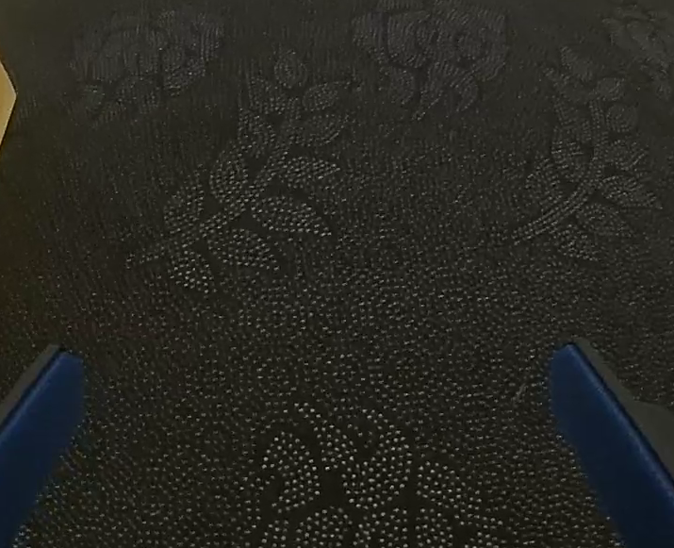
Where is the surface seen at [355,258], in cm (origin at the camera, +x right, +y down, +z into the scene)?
(0.8, -0.6, 23.5)

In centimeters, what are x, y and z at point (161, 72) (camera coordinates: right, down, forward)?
(-9.3, -10.5, 28.2)

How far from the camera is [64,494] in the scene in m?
0.18

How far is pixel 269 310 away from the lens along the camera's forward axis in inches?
8.80

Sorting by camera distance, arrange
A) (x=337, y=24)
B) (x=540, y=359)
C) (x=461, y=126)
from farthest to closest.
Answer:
(x=337, y=24) → (x=461, y=126) → (x=540, y=359)

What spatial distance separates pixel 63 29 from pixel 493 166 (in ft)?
0.86

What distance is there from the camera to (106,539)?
0.18 meters

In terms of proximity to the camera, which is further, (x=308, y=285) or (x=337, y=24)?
(x=337, y=24)

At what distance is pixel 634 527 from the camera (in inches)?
2.94

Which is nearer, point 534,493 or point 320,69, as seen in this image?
point 534,493

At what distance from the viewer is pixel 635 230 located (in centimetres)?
24.5

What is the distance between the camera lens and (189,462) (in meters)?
0.19

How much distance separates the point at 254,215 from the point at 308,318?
52mm

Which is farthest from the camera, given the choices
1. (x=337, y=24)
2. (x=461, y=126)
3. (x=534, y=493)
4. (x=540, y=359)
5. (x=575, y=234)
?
(x=337, y=24)

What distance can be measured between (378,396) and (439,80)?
0.17 m

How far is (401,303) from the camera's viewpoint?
227mm

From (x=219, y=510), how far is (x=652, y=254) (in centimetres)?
21.1

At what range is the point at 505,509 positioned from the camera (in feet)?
0.62

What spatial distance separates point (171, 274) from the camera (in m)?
0.23

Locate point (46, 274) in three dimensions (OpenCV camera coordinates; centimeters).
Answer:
(-12.3, 0.3, 22.5)

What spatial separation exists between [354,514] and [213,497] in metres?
0.05

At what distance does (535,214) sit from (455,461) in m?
0.12

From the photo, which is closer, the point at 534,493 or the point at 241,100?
the point at 534,493
